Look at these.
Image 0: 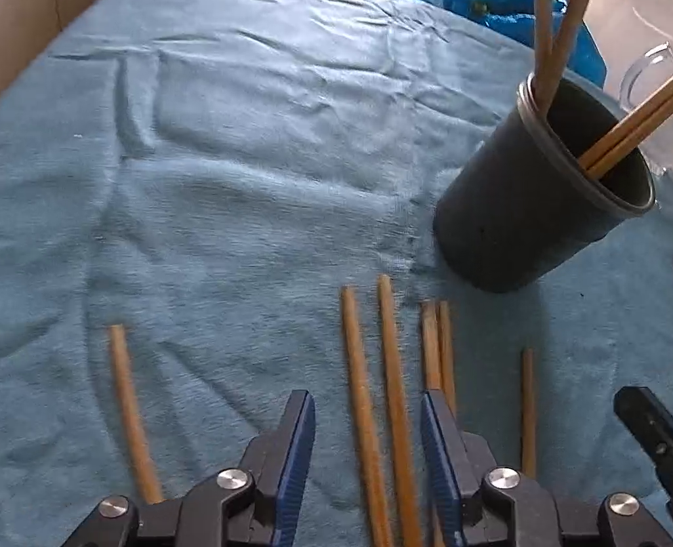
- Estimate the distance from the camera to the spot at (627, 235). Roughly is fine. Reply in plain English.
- The z-distance from the camera to the spot at (627, 235) is 28 centimetres.
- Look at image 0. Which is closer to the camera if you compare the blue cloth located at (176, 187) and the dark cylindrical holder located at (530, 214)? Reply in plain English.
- Of the blue cloth located at (176, 187) and the dark cylindrical holder located at (530, 214), the one in front from the camera's view is the dark cylindrical holder.
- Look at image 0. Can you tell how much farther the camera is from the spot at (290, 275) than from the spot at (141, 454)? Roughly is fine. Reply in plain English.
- The camera's distance to the spot at (290, 275) is greater than its distance to the spot at (141, 454) by 6 centimetres.
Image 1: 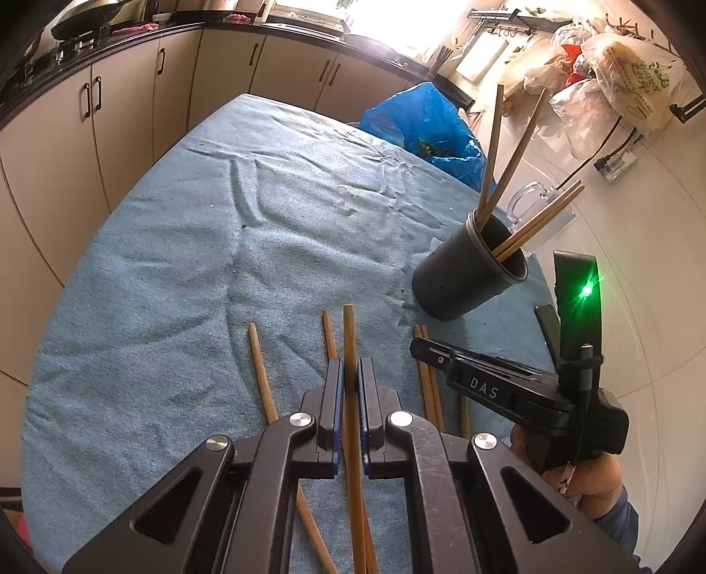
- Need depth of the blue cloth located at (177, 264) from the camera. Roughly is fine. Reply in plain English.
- Relative to the camera, the blue cloth located at (177, 264) sits at a depth of 19 centimetres.
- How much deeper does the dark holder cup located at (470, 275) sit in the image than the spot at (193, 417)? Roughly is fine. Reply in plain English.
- Seen from the camera, the dark holder cup located at (470, 275) lies further off than the spot at (193, 417) by about 8 centimetres.
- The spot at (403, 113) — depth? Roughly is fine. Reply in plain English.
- Seen from the camera, the spot at (403, 113) lies at a depth of 60 centimetres.
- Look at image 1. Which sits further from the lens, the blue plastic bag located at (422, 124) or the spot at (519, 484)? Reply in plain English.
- Of the pair the spot at (519, 484) and the blue plastic bag located at (422, 124), the one farther out is the blue plastic bag located at (422, 124).
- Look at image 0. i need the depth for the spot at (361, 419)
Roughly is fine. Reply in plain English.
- The distance between the lens and the spot at (361, 419) is 16 centimetres.
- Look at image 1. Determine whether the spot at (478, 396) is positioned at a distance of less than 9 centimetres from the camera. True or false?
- False
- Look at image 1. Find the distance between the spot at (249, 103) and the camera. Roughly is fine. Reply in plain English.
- From the lens, the spot at (249, 103) is about 36 centimetres away.
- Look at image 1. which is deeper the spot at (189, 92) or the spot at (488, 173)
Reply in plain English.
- Of the spot at (189, 92) and the spot at (488, 173), the one farther from the camera is the spot at (189, 92).
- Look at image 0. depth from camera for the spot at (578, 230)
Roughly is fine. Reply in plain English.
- From the lens, the spot at (578, 230) is about 15 centimetres away.
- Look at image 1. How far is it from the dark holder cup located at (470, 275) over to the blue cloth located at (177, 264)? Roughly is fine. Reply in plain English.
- The blue cloth located at (177, 264) lies at a distance from the dark holder cup located at (470, 275) of about 25 centimetres.
